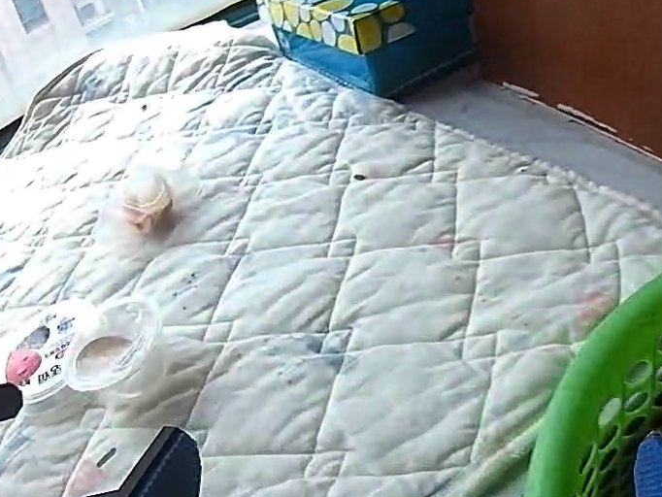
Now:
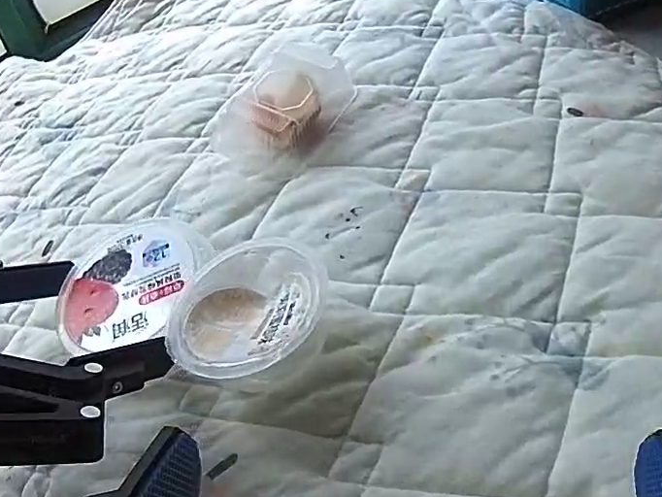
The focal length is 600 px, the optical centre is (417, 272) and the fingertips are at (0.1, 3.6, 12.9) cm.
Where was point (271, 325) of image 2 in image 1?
[127, 357]
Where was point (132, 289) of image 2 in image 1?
[50, 351]
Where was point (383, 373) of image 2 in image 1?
[209, 382]
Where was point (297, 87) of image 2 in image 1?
[154, 187]
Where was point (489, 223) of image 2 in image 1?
[286, 270]
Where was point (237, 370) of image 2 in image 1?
[104, 391]
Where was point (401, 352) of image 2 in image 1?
[221, 367]
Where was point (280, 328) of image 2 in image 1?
[132, 359]
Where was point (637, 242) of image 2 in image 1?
[391, 266]
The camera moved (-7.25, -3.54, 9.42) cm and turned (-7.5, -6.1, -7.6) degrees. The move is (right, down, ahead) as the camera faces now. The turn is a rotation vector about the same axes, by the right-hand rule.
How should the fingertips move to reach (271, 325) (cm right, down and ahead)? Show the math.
Match in image 1: (127, 357)
Lens distortion: noticeable, but triangulation still works here
Corrected for the turn = (127, 357) rotated by (7.5, 6.1, 7.6) degrees = (200, 243)
Disparity in y = 243 - 325 = -82 px
Pixels from centre = 243 - 272 = -29 px
Depth = (focal length * move down - pixels from centre * move ahead) / disparity = (600 * (-3.54) - (-29) * 9.42) / (-82) = (-2124 - (-273.18)) / (-82) = -1850.82 / (-82) = 22.6 cm
Right of the camera = (x - centre x) * depth / focal length = (271 - 417) * 22.6 / 600 = -5.5 cm
Down from the camera = (y - centre y) * depth / focal length = (325 - 272) * 22.6 / 600 = 2.0 cm
From the fingertips = (right, down, depth) - fingertips = (-5.5, 2.0, 22.6) - (0.1, 3.6, 12.9) = (-5.6, -1.6, 9.7) cm
Would the fingertips close on that exact spot? no
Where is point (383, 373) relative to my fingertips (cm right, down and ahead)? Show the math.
Match in image 1: (209, 382)
Lens distortion: too large to triangulate
Depth by eye ≈ 23.7 cm
Right of the camera = (x - centre x) * depth / focal length = (383 - 417) * 23.7 / 600 = -1.3 cm
Down from the camera = (y - centre y) * depth / focal length = (373 - 272) * 23.7 / 600 = 4.0 cm
From the fingertips = (right, down, depth) - fingertips = (-1.3, 4.0, 23.7) - (0.1, 3.6, 12.9) = (-1.4, 0.4, 10.8) cm
Would the fingertips close on that exact spot? no
